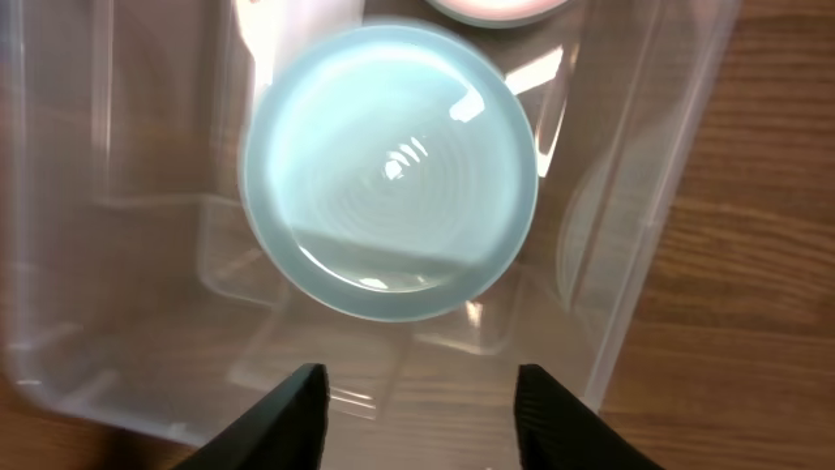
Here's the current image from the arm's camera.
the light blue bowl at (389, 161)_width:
19.0 centimetres
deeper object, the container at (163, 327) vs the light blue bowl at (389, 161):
The container
